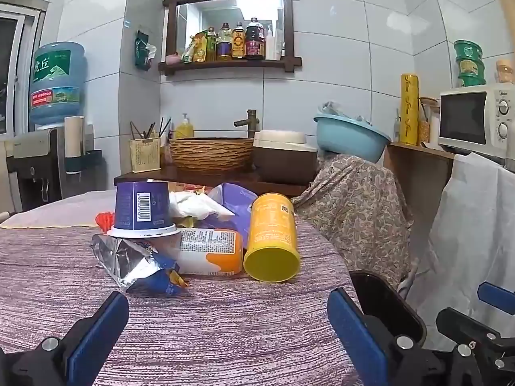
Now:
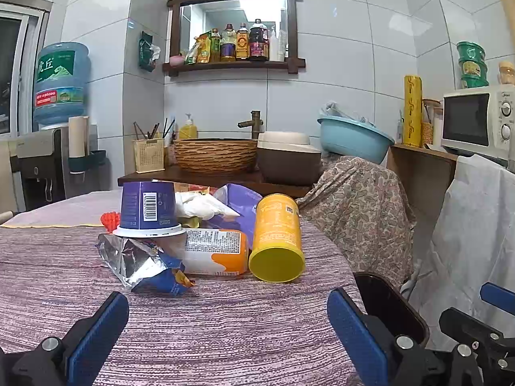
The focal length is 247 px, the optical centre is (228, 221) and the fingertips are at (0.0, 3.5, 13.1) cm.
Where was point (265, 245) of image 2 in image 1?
[260, 245]
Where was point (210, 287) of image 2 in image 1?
[205, 287]
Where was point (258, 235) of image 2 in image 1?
[253, 235]
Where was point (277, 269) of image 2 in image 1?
[272, 269]
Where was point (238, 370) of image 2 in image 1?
[232, 370]
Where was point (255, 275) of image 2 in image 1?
[250, 275]
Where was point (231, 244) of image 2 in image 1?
[225, 244]
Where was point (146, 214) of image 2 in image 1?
[139, 215]
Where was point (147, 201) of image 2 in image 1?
[141, 201]
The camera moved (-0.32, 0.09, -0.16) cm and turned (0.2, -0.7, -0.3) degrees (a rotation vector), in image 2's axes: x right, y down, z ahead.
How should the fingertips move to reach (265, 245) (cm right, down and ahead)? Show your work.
Same point in image 1: (260, 245)
Lens distortion: small
Corrected for the turn = (260, 245) rotated by (-0.2, 0.7, 0.3) degrees = (263, 246)
Disparity in x = 263 - 265 = -2 px, too small to triangulate
Depth by eye ≈ 28.7 cm
Right of the camera = (x - centre x) · depth / focal length = (265 - 228) · 28.7 / 247 = 4.3 cm
Down from the camera = (y - centre y) · depth / focal length = (245 - 221) · 28.7 / 247 = 2.8 cm
Offset = (right, down, depth) - fingertips = (4.3, 2.8, 28.7) - (0.0, 3.5, 13.1) = (4.3, -0.7, 15.6) cm
Is that point where the fingertips would close? no
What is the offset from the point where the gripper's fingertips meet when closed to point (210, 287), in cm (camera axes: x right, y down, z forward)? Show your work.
Same point in image 1: (205, 287)
Lens distortion: small
Corrected for the turn = (205, 287) rotated by (-0.2, 0.7, 0.3) degrees = (208, 288)
Disparity in x = 208 - 210 = -2 px, too small to triangulate
Depth by eye ≈ 30.3 cm
Right of the camera ≈ -2.2 cm
Down from the camera ≈ 8.3 cm
Offset = (right, down, depth) - fingertips = (-2.2, 8.3, 30.3) - (0.0, 3.5, 13.1) = (-2.2, 4.8, 17.2) cm
Is that point where the fingertips would close? no
